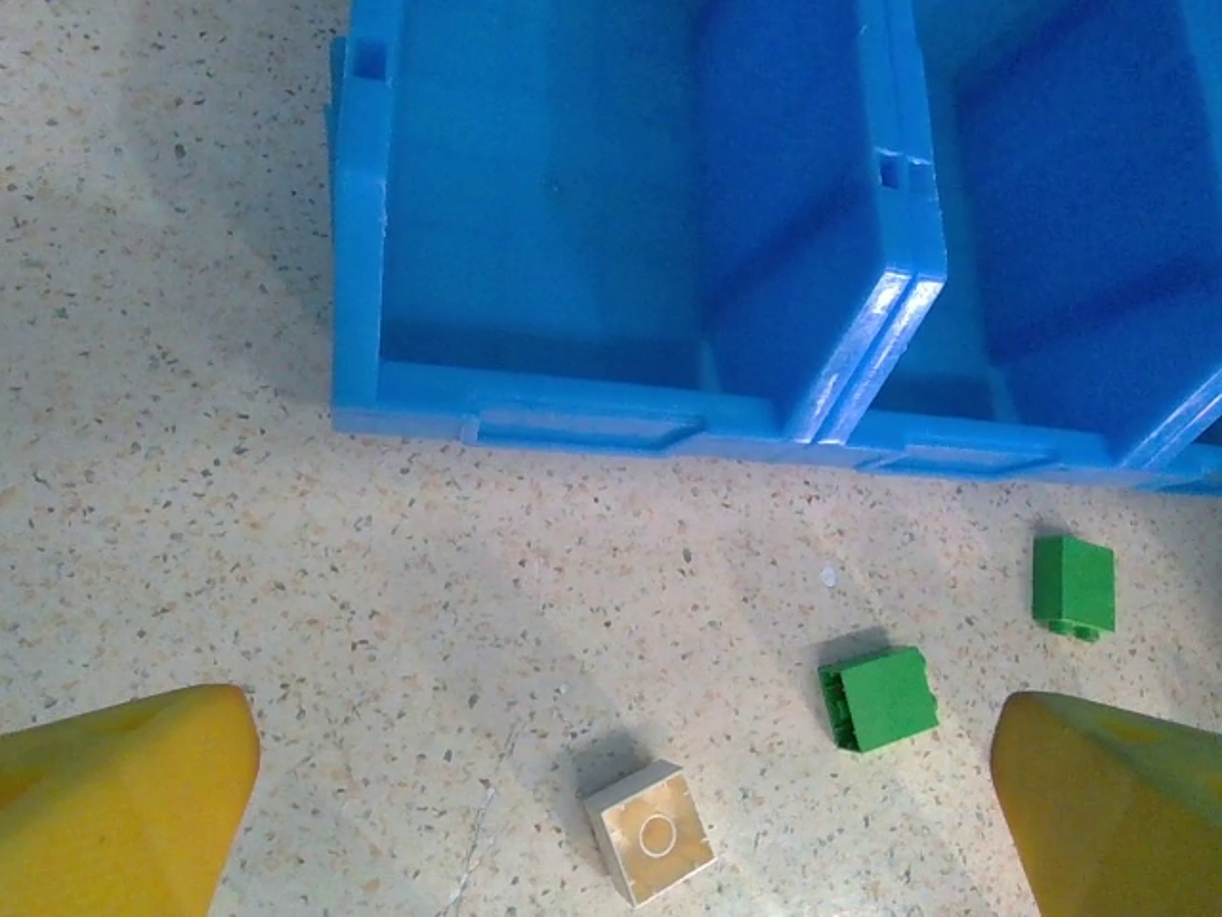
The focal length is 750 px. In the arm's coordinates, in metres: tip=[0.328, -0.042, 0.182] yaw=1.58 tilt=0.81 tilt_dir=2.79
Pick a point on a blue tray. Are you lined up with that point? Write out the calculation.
Blue tray: pixel (573, 411)
Spot straight below the gripper: (448, 687)
Offset right in the picture: about 0.026 m
Offset up in the picture: about 0.082 m
Picture right, in the arm's axes = (cos(yaw), sin(yaw)) = (cos(1.58), sin(1.58)) = (-0.009, 1.000)
Picture up, in the arm's axes = (-sin(yaw), cos(yaw)) = (-1.000, -0.009)
Move = offset right * picture right + offset up * picture up = 0.026 * (-0.009, 1.000) + 0.082 * (-1.000, -0.009) = (-0.082, 0.025) m
Goal = tip + move = (0.328, -0.042) + (-0.082, 0.025) = (0.246, -0.017) m
Length of the move = sqrt((-0.082)^2 + 0.025^2) = 0.086 m
Lined up (within 0.02 m)? 0.086 >= 0.02, so no
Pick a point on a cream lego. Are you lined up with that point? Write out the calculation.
Cream lego: pixel (650, 831)
Spot straight below the gripper: (448, 687)
Offset right in the picture: about 0.065 m
Offset up in the picture: about -0.045 m
Picture right, in the arm's axes = (cos(yaw), sin(yaw)) = (cos(1.58), sin(1.58)) = (-0.009, 1.000)
Picture up, in the arm's axes = (-sin(yaw), cos(yaw)) = (-1.000, -0.009)
Move = offset right * picture right + offset up * picture up = 0.065 * (-0.009, 1.000) + (-0.045) * (-1.000, -0.009) = (0.044, 0.065) m
Goal = tip + move = (0.328, -0.042) + (0.044, 0.065) = (0.372, 0.023) m
Length of the move = sqrt(0.044^2 + 0.065^2) = 0.078 m
Lined up (within 0.02 m)? 0.078 >= 0.02, so no
